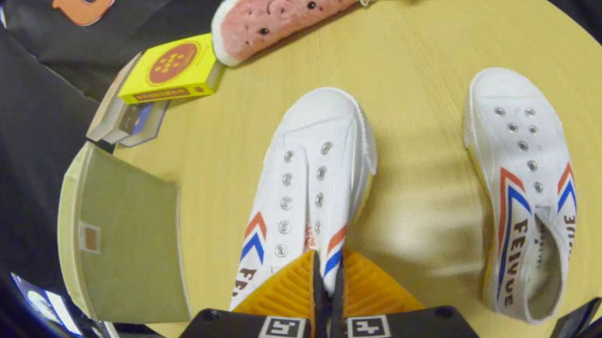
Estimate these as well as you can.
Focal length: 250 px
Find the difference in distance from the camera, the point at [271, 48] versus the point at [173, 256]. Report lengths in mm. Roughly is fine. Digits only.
97
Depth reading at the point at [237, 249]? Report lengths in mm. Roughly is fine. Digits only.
276
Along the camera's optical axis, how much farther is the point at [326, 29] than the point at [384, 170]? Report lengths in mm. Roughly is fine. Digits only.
137
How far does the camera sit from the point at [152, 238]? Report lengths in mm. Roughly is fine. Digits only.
290
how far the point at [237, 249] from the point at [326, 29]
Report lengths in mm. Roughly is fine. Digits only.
404
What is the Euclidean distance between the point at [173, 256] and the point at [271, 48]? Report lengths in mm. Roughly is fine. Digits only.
443
